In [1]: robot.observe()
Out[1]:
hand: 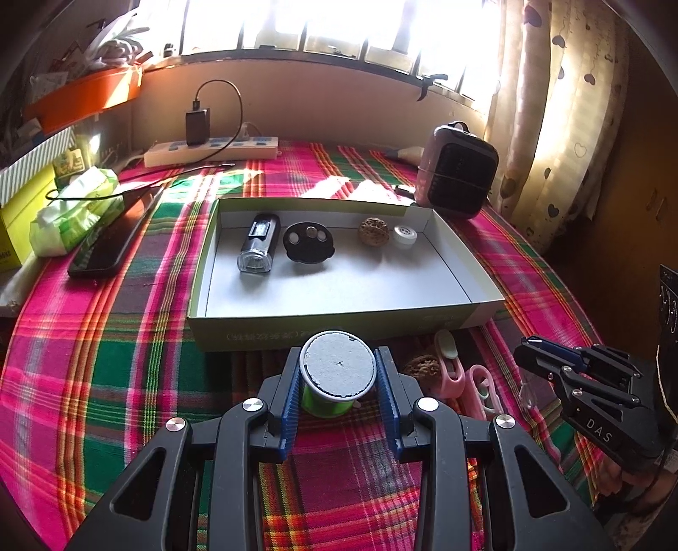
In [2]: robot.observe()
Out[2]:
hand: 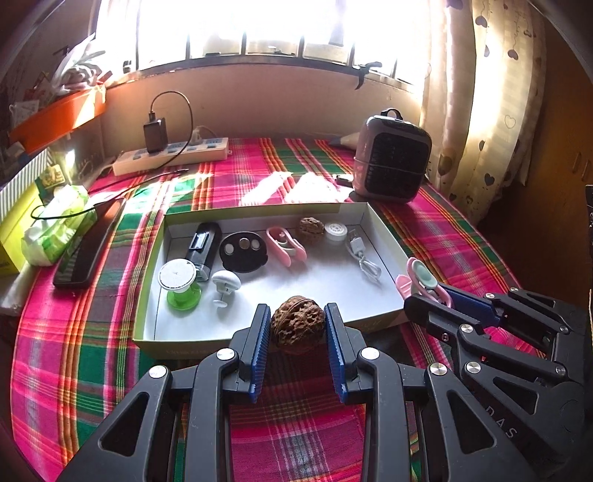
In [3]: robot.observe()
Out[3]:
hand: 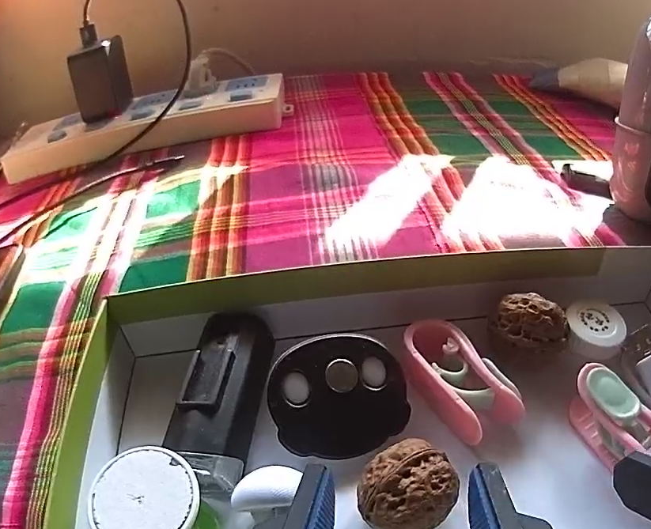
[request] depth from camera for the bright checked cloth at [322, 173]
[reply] roughly 30.6 centimeters
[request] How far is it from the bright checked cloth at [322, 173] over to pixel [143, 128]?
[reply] roughly 16.2 centimeters
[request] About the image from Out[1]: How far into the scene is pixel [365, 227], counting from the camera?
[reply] roughly 25.3 centimeters
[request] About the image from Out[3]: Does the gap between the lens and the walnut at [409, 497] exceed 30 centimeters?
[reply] no
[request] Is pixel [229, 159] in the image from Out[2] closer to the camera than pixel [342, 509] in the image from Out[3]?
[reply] no
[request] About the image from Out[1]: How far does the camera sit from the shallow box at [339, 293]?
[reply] roughly 21.3 centimeters
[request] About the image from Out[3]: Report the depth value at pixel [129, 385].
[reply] roughly 18.3 centimeters
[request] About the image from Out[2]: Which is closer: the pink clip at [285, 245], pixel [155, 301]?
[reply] pixel [155, 301]
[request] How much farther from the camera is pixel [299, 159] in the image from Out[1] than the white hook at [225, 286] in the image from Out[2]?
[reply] 24.7 centimeters
